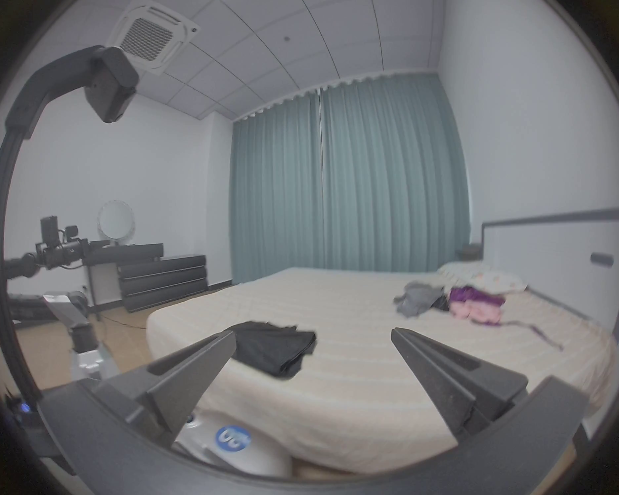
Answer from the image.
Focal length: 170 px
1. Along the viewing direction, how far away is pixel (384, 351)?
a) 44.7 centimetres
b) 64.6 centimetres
a
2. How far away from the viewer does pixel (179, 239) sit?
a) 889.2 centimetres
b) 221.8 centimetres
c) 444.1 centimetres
b
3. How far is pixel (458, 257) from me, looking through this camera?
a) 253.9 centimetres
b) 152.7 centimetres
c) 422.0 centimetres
b
